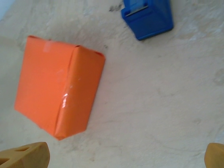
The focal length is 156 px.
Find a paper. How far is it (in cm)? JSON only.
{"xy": [56, 83], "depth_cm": 24.9}
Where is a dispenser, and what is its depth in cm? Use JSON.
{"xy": [148, 17], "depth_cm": 20.0}
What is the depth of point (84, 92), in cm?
26.9
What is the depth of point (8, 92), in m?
0.48
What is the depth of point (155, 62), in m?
0.24
